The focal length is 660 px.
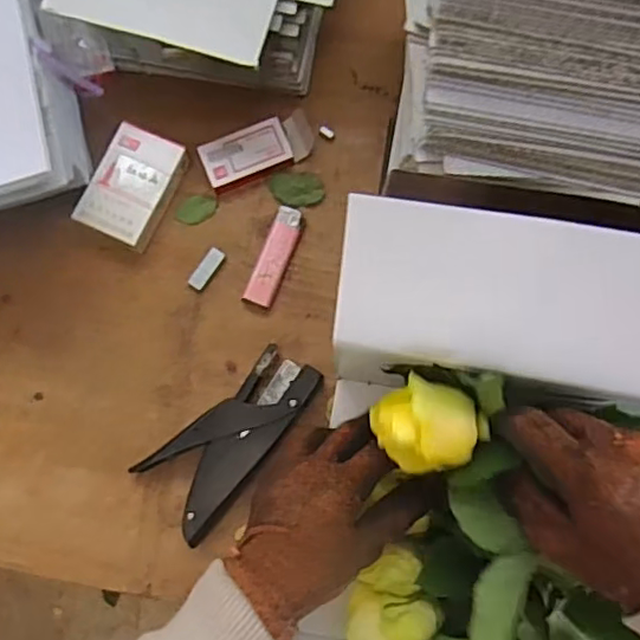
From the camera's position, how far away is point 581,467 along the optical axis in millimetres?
302

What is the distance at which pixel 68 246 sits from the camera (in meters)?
0.524

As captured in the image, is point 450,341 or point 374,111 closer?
point 450,341

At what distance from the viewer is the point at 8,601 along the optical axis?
4.117 feet

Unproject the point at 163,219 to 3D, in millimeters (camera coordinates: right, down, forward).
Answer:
(-125, -78, 533)

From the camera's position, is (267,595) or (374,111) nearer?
(267,595)

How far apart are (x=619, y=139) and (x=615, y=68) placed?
0.078 metres

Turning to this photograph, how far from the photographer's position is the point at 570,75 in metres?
0.313

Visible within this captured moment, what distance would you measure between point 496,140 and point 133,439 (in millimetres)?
330

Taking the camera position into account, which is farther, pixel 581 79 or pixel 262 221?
pixel 262 221

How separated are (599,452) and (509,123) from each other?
0.619 feet

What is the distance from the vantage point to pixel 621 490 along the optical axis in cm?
29.5

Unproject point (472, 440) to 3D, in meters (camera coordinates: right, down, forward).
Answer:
(0.081, 0.065, 0.348)

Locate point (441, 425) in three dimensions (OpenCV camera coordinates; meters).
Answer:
(0.064, 0.056, 0.342)

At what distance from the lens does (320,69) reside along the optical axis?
0.563 metres

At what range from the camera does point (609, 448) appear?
0.998ft

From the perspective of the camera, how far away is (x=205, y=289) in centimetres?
52.1

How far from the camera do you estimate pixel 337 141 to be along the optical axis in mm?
543

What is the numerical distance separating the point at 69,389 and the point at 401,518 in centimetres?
27.5

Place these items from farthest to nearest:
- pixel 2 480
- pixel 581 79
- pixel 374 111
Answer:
pixel 374 111
pixel 2 480
pixel 581 79

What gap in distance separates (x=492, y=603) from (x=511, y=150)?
0.261m

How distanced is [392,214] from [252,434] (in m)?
0.241

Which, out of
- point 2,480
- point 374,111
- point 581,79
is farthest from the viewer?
point 374,111
